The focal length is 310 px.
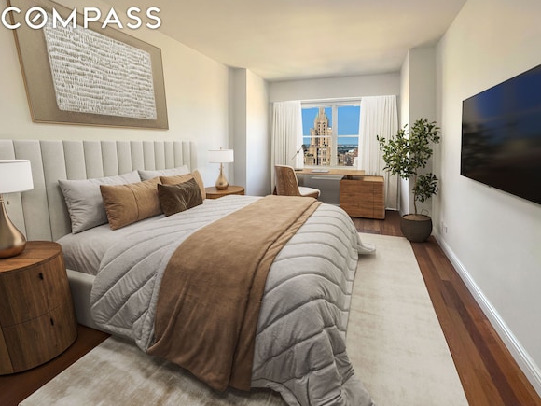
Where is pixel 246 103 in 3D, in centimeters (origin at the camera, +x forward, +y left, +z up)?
(511, 39, 167)

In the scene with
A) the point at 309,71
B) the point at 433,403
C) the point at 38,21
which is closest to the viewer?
the point at 433,403

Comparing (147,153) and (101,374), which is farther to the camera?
(147,153)

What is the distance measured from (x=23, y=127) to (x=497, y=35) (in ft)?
11.0

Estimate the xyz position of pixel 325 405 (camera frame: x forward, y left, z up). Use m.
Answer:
(1.34, -0.24, -0.88)

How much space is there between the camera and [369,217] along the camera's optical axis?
5.03 m

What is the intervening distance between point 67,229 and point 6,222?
2.16ft

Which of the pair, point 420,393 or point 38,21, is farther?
point 38,21

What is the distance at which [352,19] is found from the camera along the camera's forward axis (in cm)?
303

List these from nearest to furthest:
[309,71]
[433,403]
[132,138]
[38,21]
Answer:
1. [433,403]
2. [38,21]
3. [132,138]
4. [309,71]

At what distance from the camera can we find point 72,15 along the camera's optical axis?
2473 millimetres

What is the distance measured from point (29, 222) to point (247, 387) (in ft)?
6.24

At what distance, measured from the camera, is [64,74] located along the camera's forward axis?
8.01 feet

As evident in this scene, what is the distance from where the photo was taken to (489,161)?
208 centimetres

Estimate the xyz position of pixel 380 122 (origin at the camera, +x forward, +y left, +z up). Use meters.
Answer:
(5.49, -2.00, 1.46)

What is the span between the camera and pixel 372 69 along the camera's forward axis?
505 centimetres

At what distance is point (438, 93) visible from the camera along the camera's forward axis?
149 inches

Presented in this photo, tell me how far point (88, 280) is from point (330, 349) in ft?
5.37

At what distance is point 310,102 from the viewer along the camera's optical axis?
6000mm

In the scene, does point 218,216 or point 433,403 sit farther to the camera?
point 218,216

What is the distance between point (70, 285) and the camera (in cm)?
213

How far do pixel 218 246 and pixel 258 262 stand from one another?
29cm

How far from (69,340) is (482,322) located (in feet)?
9.01
